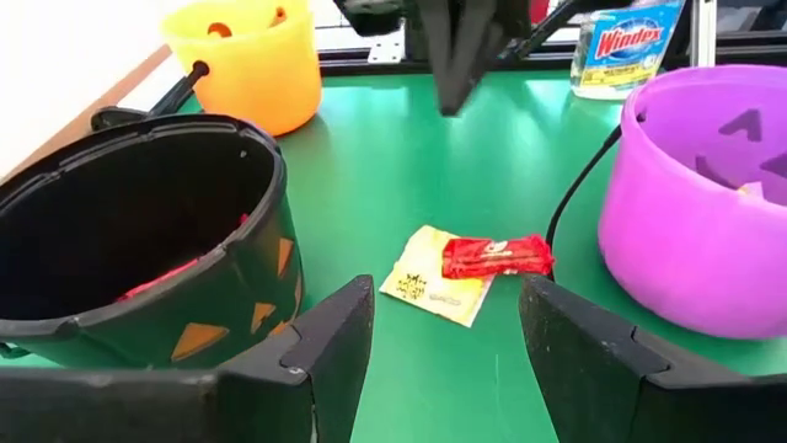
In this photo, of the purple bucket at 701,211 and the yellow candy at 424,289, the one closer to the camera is the purple bucket.
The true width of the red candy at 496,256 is 3 centimetres.
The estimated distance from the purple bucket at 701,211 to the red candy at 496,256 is 15 centimetres.
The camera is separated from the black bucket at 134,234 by 31 centimetres.
